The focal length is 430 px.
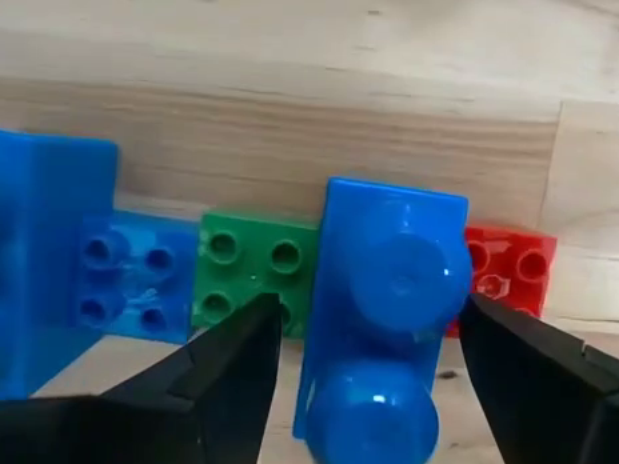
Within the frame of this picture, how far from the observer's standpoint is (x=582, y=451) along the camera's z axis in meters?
0.06

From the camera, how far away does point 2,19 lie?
0.13 m

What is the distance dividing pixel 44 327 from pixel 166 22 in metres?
0.09

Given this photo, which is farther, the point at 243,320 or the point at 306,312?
the point at 306,312

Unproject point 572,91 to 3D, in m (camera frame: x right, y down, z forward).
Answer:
(0.079, -0.042, 0.126)

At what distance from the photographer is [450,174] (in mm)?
131

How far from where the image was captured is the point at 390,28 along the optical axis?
0.12 meters

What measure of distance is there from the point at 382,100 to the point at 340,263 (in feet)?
0.20

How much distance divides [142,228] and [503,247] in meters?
0.10

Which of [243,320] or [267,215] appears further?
[267,215]

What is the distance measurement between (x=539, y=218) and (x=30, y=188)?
13.7 centimetres

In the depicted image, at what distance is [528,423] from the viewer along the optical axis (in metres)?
0.07

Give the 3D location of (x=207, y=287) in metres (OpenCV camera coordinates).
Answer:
(-0.027, 0.015, 0.118)

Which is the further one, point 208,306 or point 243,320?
point 208,306

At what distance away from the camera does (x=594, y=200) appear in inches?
5.14

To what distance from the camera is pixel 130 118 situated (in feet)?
0.43

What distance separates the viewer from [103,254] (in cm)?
11.9
